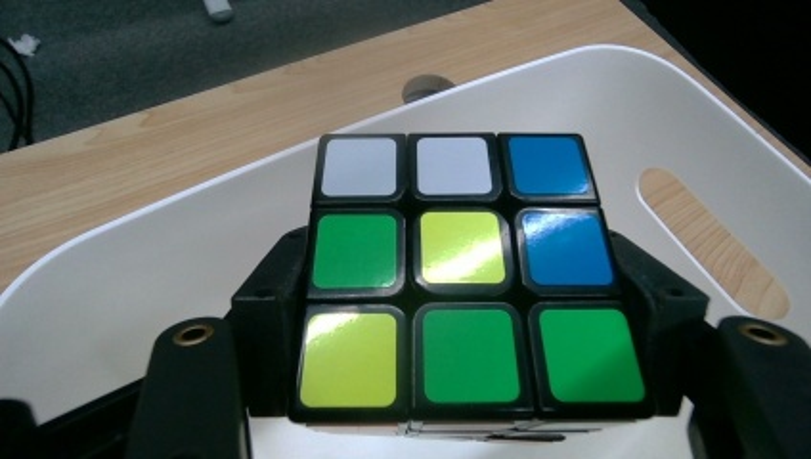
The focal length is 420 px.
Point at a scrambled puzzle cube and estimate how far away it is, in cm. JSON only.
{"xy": [456, 278], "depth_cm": 7.8}
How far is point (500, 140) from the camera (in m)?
0.095
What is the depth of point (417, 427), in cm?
7.1
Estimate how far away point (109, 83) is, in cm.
116.1
